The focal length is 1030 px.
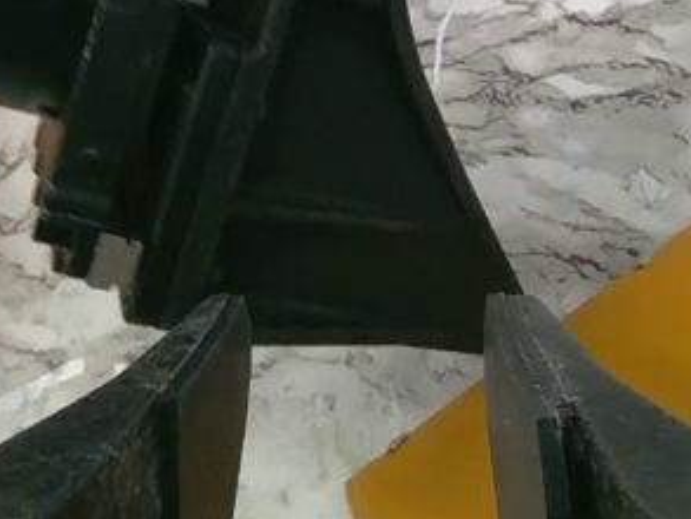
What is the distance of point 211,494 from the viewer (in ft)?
0.41

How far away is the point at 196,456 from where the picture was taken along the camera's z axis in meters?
0.12

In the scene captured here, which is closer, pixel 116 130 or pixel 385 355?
pixel 116 130

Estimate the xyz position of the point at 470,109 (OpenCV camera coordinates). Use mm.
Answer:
(36, -42, 285)

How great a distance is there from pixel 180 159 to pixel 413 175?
0.05 meters

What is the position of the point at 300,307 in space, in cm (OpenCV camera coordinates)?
(-0.8, 0.9, 18.8)

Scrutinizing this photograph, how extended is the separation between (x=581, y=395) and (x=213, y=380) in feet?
0.15

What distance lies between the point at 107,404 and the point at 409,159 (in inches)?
3.79

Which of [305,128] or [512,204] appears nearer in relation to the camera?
[305,128]

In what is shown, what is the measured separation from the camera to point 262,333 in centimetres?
18.0

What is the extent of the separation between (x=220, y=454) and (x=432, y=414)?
0.13m

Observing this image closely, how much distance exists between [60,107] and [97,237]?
2.7 cm

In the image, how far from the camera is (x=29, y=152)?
0.36m

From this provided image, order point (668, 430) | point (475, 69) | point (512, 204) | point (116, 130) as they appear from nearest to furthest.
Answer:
point (668, 430) < point (116, 130) < point (512, 204) < point (475, 69)

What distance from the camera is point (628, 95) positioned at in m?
0.26

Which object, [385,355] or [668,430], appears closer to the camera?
[668,430]

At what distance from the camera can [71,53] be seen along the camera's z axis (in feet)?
0.54

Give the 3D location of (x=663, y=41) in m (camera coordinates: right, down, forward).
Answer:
(0.085, -0.058, 0.265)

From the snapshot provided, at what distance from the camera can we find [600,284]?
0.25m

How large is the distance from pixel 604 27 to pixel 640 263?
0.07 m

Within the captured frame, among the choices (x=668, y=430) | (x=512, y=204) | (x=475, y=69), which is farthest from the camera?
(x=475, y=69)

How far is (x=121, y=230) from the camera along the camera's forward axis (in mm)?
163

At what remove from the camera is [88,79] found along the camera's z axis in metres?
0.15
